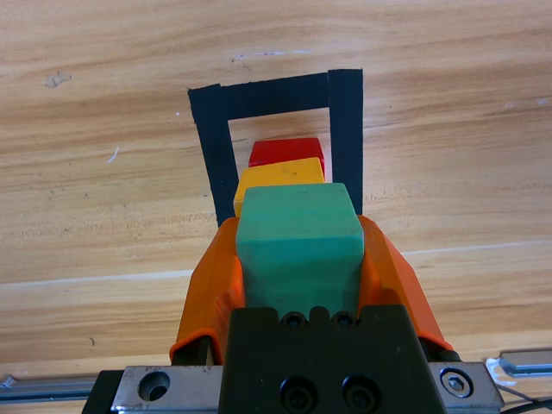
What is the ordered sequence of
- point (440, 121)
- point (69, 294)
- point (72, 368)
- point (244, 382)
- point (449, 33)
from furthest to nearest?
1. point (72, 368)
2. point (69, 294)
3. point (440, 121)
4. point (449, 33)
5. point (244, 382)

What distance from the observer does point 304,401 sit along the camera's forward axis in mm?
62

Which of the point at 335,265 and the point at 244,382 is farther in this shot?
the point at 335,265

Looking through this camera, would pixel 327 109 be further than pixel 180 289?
No

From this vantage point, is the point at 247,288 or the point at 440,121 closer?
the point at 247,288

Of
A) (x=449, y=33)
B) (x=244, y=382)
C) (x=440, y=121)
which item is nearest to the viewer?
(x=244, y=382)

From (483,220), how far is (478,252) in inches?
1.07

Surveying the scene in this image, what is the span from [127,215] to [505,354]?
0.34 metres

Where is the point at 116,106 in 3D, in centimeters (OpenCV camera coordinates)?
(-9.7, -6.3, 20.6)

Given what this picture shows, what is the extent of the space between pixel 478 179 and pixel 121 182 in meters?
0.24

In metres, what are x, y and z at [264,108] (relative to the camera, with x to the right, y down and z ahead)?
(-0.007, -0.061, 0.205)

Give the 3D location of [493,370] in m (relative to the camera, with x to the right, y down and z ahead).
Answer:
(0.195, 0.144, 0.299)

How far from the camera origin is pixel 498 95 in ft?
0.65

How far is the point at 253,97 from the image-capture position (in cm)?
20.2

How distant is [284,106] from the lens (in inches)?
8.02

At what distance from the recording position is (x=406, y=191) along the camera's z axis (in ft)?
0.74

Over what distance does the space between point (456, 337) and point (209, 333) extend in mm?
278

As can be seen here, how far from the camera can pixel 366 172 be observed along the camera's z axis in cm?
22.2

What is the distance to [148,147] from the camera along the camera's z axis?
21.8cm

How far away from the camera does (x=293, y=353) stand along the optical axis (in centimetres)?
6.6

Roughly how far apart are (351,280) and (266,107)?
129 millimetres

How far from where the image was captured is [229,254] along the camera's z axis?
11.2 centimetres

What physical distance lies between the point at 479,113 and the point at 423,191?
0.06m
